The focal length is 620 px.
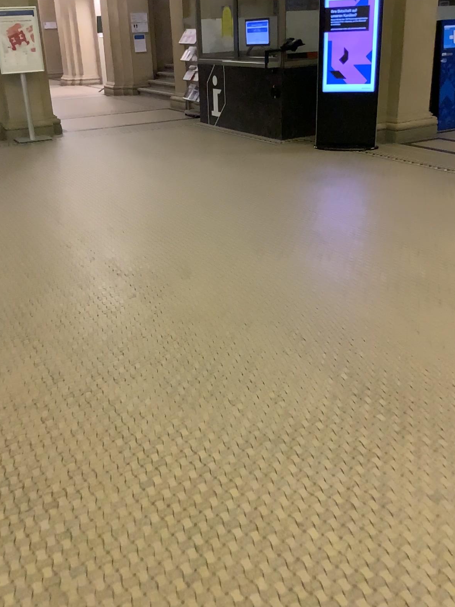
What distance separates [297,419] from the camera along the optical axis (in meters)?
2.44

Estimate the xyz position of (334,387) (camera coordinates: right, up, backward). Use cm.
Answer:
(46, -36, -264)

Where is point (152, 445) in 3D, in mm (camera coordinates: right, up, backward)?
(-283, -537, -2324)

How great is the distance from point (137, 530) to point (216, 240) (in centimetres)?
281

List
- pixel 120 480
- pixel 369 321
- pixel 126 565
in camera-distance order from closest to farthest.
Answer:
pixel 126 565
pixel 120 480
pixel 369 321

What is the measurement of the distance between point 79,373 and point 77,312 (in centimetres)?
68

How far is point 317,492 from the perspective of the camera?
206cm

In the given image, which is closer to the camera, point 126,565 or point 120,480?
point 126,565

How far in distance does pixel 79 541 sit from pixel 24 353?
135 centimetres

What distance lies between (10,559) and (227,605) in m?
0.67

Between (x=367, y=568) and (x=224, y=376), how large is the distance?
1.15m

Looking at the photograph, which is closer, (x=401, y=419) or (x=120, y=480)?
(x=120, y=480)

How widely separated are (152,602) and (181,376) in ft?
3.94

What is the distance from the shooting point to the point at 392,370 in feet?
9.05

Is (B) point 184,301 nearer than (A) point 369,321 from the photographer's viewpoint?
No

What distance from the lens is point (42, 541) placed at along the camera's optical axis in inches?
74.7

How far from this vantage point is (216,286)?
3693 mm

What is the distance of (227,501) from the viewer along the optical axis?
204 cm

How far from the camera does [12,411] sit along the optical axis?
256cm

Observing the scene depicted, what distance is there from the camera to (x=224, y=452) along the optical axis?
89.6 inches

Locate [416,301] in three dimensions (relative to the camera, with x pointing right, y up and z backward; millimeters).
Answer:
(1041, 14, -3423)

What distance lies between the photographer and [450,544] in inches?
72.8

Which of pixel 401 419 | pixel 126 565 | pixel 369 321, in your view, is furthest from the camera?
pixel 369 321
